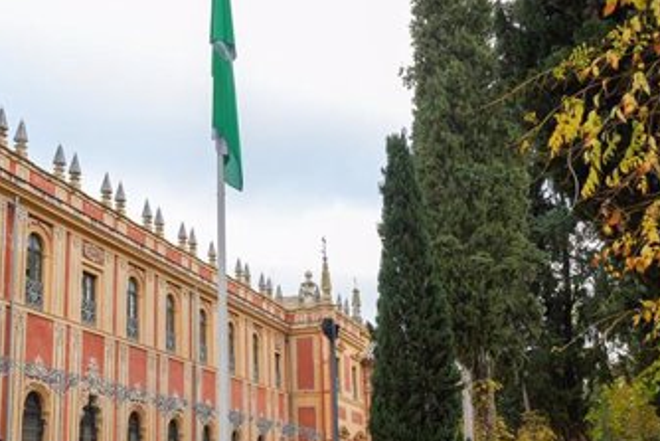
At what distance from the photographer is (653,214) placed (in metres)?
3.47

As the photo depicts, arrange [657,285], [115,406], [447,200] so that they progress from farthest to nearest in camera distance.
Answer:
1. [115,406]
2. [447,200]
3. [657,285]

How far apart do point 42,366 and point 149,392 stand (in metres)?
5.74

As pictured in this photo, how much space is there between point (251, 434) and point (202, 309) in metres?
5.98

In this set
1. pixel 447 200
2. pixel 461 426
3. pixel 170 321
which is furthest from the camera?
pixel 170 321

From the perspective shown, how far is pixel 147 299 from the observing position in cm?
2767

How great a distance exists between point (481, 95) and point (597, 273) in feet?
17.1

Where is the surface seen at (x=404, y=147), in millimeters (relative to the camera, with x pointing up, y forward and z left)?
(1276, 15553, -1272)

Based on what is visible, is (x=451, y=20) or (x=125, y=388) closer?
(x=451, y=20)

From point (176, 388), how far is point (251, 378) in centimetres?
644

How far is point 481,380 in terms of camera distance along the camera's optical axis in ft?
57.0

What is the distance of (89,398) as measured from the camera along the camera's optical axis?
23.6 meters

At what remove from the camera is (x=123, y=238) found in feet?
86.2

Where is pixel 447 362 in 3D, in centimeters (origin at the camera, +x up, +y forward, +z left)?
(-243, 1459, -196)

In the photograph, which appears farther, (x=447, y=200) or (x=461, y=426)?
(x=447, y=200)

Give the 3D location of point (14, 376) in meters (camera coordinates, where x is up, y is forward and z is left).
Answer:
(-3.95, 20.32, 7.99)

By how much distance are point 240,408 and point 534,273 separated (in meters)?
17.7

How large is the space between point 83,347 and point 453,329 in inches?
469

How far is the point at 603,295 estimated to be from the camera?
19464 mm

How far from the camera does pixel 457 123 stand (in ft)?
60.8

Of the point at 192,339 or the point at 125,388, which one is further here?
the point at 192,339

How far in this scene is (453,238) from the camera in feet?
56.6

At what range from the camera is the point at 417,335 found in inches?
581
